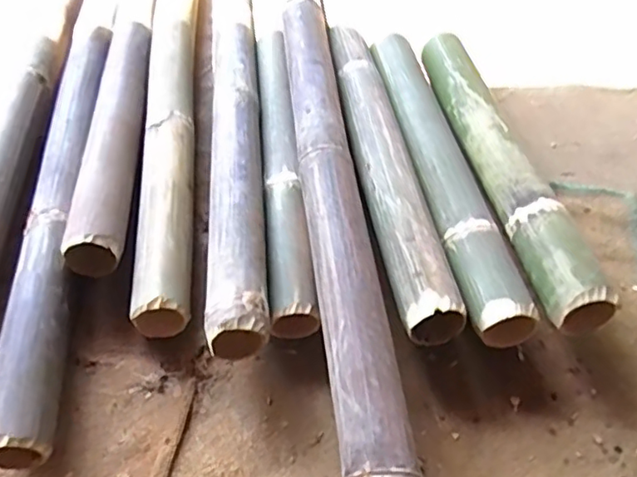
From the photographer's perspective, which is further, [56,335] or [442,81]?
[442,81]

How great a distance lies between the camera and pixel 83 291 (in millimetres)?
652

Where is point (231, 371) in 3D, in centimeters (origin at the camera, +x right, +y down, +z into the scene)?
(-9.4, 14.4, 62.9)

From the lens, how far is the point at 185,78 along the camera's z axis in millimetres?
892

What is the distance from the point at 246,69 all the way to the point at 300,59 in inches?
3.45

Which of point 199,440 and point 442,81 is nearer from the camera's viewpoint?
point 199,440

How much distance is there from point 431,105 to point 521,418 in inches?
17.00

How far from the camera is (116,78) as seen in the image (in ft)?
2.78

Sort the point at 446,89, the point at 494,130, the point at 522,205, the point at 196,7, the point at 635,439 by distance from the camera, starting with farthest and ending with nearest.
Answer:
1. the point at 196,7
2. the point at 446,89
3. the point at 494,130
4. the point at 522,205
5. the point at 635,439

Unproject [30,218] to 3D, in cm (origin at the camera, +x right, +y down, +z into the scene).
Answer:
(-34.4, -2.3, 69.2)

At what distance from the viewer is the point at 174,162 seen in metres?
0.72

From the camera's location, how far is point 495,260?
0.61m

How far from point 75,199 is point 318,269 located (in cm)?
30.8

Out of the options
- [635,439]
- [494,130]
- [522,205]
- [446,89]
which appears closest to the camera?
[635,439]

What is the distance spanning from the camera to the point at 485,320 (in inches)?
22.86

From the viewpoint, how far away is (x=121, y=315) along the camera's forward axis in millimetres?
655

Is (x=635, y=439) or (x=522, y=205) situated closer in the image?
(x=635, y=439)

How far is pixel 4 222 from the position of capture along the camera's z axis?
2.267ft

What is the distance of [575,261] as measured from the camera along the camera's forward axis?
589 millimetres

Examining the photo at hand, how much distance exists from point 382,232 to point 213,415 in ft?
0.87

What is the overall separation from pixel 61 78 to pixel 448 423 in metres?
0.74

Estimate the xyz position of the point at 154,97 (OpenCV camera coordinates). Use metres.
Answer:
(-0.237, -0.203, 0.837)

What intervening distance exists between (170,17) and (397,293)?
634 mm
